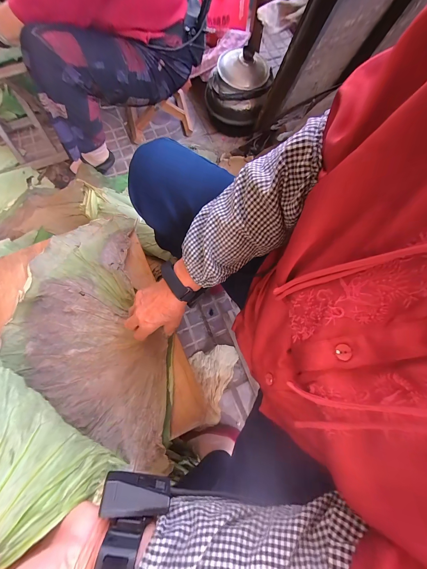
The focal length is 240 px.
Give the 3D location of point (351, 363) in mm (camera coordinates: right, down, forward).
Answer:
(111, 64, 195)

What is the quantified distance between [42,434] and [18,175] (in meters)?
0.972

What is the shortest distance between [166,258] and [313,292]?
54.2cm

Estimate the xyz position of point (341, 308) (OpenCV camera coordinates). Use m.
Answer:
(0.107, 0.020, 0.202)

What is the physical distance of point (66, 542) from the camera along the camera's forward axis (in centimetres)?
23.4

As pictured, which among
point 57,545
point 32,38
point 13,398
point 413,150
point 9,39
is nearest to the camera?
point 413,150

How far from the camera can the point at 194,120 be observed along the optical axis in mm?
1030

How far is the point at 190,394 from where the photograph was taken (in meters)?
0.470

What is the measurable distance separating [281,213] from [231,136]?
88.2 centimetres

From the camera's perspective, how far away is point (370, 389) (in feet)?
0.630

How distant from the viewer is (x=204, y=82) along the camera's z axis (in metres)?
1.084

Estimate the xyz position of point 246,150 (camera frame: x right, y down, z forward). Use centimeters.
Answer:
(13.0, -52.7, 95.5)

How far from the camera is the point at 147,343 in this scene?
0.489 meters

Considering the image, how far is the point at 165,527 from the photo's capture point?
241mm

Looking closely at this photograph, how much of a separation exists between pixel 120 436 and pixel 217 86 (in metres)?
1.113

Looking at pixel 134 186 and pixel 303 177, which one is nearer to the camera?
pixel 303 177

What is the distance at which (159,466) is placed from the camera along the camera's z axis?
1.500ft

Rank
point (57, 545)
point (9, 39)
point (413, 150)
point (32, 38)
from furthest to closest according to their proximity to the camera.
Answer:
point (9, 39) → point (32, 38) → point (57, 545) → point (413, 150)

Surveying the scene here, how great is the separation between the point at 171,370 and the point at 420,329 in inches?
16.06

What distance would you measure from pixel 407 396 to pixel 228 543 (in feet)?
0.715

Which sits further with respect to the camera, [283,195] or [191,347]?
[191,347]

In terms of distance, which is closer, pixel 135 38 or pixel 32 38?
pixel 32 38

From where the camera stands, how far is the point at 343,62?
804 mm
